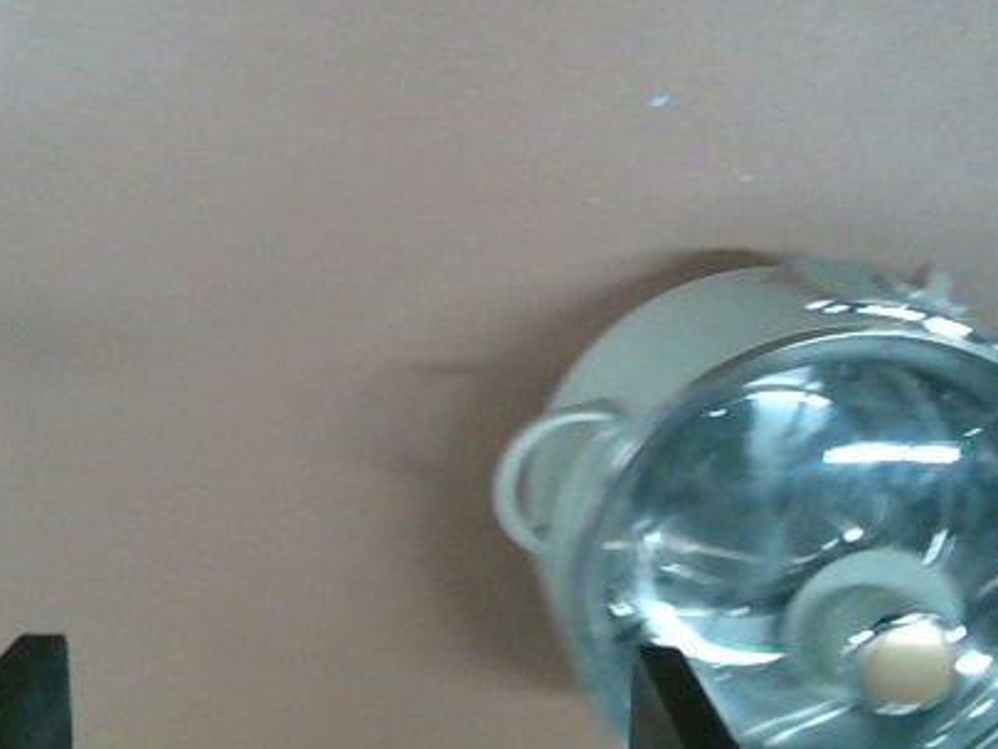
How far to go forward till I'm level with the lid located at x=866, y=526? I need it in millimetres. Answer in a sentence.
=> That'd be 324 millimetres.
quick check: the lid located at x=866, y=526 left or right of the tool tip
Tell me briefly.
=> Right, no doubt.
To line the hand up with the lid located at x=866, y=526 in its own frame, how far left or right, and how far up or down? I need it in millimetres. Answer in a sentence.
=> Move the gripper 245 millimetres right and 66 millimetres down.
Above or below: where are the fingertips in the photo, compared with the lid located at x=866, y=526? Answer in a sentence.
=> In the photo, the fingertips are below the lid located at x=866, y=526.
